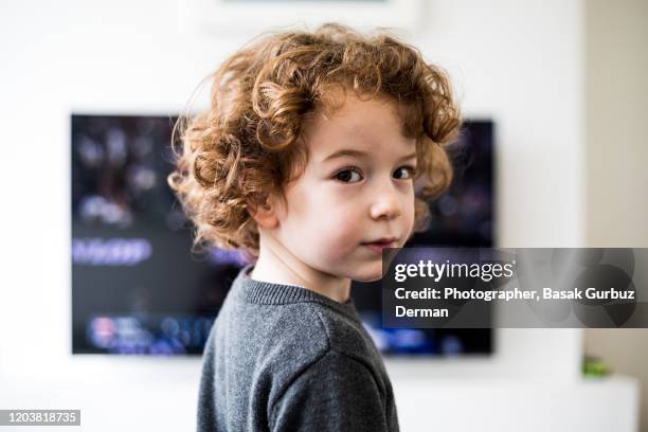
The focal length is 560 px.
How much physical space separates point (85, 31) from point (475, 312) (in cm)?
135

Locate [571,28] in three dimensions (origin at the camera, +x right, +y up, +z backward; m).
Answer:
(0.65, 0.50, -1.49)

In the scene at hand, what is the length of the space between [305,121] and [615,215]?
4.97ft

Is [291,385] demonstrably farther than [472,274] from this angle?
No

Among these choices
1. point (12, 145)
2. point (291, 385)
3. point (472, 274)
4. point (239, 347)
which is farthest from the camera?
point (12, 145)

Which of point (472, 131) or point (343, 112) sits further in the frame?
point (472, 131)

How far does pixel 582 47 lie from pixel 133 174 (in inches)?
48.6

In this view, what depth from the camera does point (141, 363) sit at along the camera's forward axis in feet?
4.91

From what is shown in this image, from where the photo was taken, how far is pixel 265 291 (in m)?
0.45

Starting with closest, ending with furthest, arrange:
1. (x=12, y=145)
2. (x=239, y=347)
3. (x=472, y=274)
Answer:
(x=239, y=347)
(x=472, y=274)
(x=12, y=145)

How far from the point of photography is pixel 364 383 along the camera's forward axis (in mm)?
374

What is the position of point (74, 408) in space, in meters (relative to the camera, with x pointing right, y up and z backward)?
(-0.58, -0.45, -1.32)

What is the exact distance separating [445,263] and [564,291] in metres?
0.13

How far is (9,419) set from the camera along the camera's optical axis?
42.1 inches

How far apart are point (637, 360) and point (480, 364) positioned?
1.57ft

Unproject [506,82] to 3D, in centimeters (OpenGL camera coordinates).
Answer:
(49, 36, -151)

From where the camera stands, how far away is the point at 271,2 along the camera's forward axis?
145cm

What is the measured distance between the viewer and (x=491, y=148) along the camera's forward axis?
59.1 inches

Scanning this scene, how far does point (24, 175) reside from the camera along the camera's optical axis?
4.79 ft

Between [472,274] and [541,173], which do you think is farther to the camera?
[541,173]

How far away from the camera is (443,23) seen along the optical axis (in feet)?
4.90

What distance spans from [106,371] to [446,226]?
3.20ft

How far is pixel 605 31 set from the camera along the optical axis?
1.67 m
